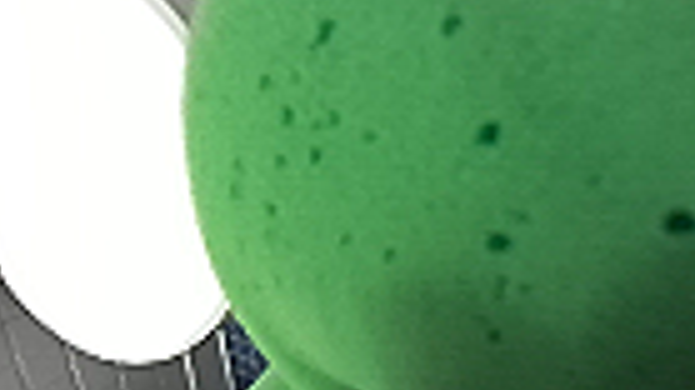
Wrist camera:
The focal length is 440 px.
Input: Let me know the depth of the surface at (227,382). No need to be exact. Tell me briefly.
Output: 123 centimetres.
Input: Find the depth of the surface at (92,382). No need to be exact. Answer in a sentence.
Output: The depth is 93 centimetres.
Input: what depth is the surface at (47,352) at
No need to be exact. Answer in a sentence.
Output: The surface at (47,352) sits about 85 centimetres away.
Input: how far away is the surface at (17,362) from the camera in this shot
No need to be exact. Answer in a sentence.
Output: The depth is 81 centimetres.
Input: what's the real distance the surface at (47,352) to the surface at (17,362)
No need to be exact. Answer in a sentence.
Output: It comes to 5 centimetres.
